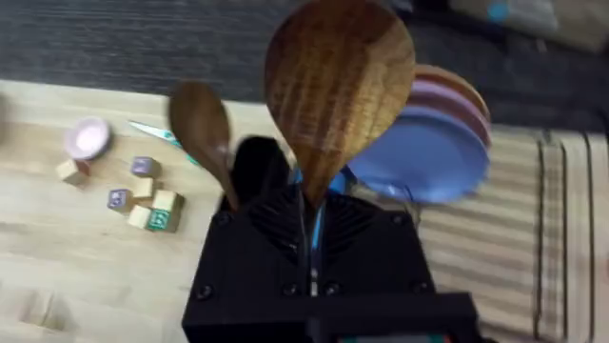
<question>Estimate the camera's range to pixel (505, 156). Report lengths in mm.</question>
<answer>Its depth is about 540 millimeters.</answer>
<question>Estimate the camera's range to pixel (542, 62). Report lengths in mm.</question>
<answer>Its depth is about 1591 millimeters.</answer>
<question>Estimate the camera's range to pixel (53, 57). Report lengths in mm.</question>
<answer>Its depth is about 1949 millimeters.</answer>
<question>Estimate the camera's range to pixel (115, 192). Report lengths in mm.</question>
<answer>Its depth is about 558 millimeters.</answer>
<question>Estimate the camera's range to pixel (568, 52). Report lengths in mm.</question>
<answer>Its depth is about 1594 millimeters.</answer>
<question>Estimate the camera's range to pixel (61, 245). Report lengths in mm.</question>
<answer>Its depth is about 569 millimeters.</answer>
